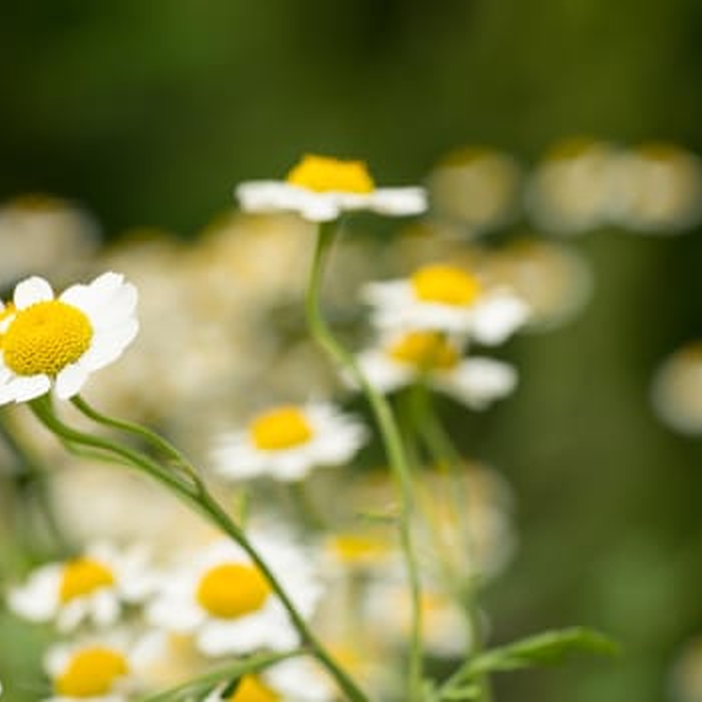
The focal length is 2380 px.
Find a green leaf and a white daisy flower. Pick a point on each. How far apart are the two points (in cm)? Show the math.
Green leaf: at (544, 650), depth ~ 23.2 cm
White daisy flower: at (327, 191), depth ~ 26.3 cm
Gap across the image ~ 5.1 cm
Depth gap = 26.3 - 23.2 = 3.1 cm
Distance = sqrt(gap across the image**2 + depth gap**2) = sqrt(5.1**2 + 3.1**2) = 6.0 cm
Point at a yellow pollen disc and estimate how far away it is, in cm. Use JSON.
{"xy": [331, 175], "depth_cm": 26.5}
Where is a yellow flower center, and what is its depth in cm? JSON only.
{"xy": [47, 337], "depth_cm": 21.9}
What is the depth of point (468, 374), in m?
0.314
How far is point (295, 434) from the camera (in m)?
0.295
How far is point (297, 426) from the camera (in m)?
0.295
